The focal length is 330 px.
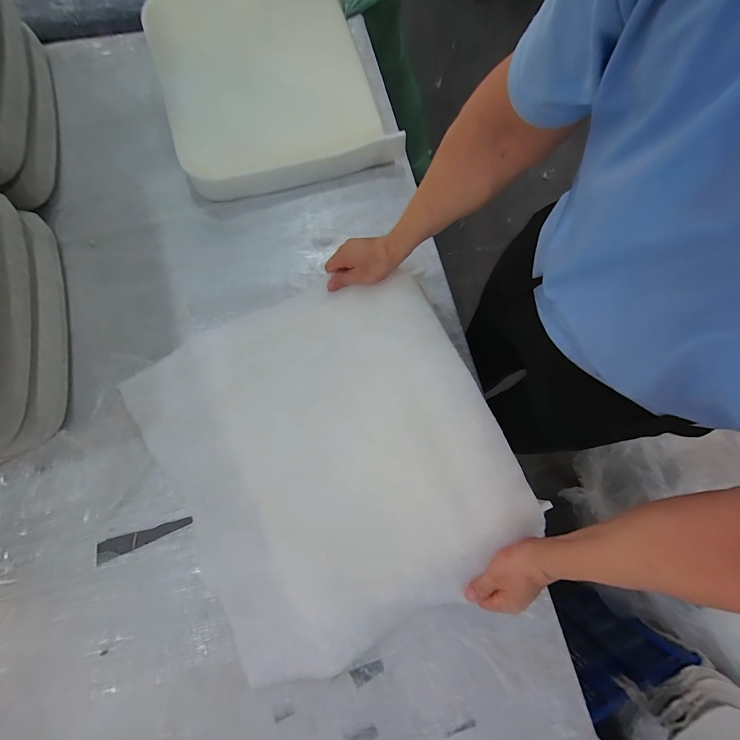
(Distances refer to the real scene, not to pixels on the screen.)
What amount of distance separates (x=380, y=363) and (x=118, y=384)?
456 millimetres

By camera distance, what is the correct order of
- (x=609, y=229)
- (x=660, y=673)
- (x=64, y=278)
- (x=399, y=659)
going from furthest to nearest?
(x=660, y=673)
(x=64, y=278)
(x=399, y=659)
(x=609, y=229)

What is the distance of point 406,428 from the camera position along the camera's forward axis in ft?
1.77

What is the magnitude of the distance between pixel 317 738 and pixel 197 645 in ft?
0.73

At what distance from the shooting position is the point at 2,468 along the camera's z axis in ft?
1.81

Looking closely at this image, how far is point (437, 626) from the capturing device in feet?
1.75

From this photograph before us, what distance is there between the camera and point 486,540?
502 mm

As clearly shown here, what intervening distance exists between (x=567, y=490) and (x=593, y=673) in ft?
1.52

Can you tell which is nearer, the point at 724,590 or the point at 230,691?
the point at 724,590

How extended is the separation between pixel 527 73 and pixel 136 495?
756mm

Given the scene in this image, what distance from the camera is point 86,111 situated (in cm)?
70.4

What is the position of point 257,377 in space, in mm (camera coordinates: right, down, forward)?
(-181, 12, 538)

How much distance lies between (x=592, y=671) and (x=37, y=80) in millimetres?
1816

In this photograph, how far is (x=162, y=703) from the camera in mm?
499

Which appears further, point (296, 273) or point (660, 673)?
point (660, 673)

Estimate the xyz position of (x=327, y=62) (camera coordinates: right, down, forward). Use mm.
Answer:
(-102, -735, 796)

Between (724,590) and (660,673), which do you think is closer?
(724,590)

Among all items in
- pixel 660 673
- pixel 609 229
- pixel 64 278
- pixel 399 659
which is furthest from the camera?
pixel 660 673

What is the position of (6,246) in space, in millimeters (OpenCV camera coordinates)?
(-570, -194, 523)

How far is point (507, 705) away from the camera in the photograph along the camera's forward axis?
19.95 inches

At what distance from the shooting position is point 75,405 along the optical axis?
0.58 m

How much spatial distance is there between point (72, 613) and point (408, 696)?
0.53 metres

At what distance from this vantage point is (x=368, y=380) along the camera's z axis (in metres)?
0.56
